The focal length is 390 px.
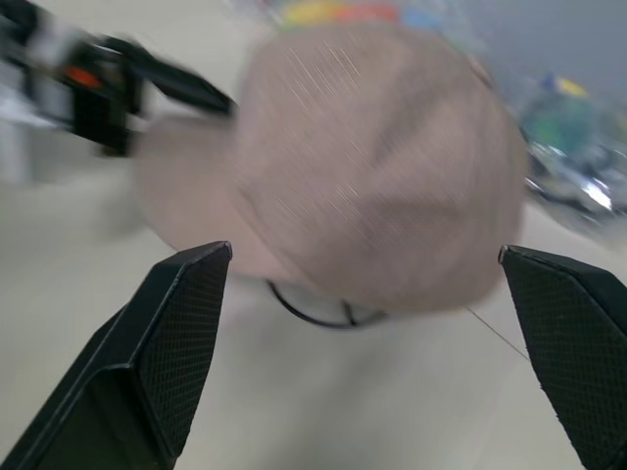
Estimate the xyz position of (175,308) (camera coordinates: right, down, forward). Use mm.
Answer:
(-24, 13, 69)

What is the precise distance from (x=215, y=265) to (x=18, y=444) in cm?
4.9

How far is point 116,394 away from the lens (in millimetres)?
57

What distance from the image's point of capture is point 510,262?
99 millimetres

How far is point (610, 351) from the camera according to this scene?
64mm

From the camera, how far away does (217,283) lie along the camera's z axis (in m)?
0.095

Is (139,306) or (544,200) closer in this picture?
(139,306)

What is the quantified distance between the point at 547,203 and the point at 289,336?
0.332 meters

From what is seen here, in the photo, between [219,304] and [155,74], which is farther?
[155,74]

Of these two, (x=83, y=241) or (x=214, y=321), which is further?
(x=83, y=241)

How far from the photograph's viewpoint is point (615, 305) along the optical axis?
2.60 inches

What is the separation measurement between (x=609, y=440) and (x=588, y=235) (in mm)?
450

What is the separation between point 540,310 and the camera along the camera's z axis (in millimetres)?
86

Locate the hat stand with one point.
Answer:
[322,311]

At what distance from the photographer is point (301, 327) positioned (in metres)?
0.296

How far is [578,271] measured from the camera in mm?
75

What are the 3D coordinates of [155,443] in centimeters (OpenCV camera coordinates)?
(-2.6, 3.5, 6.5)
